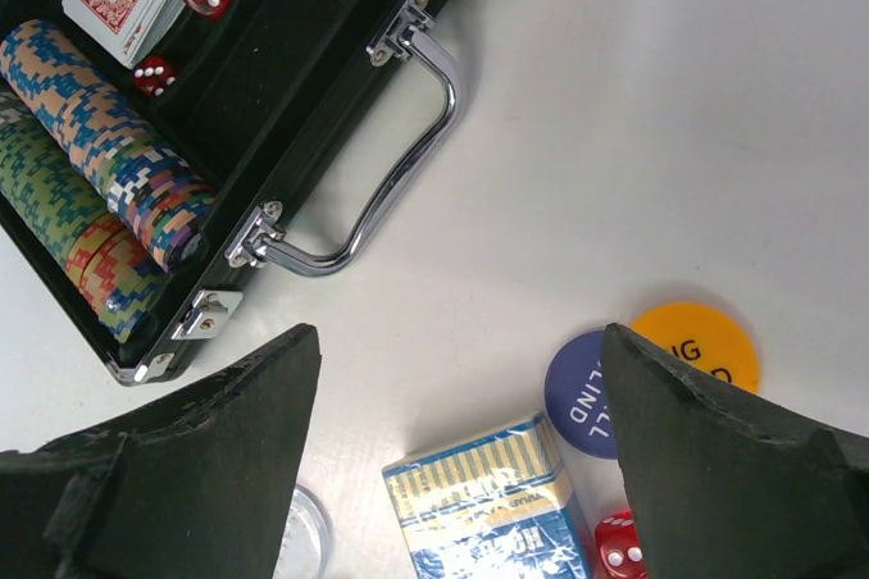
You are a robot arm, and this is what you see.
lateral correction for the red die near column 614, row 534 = right
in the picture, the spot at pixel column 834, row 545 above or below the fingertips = below
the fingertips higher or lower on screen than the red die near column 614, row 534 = higher
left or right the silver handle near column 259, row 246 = left
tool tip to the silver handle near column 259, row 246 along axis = 7.2 centimetres
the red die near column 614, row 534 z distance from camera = 19.2 centimetres
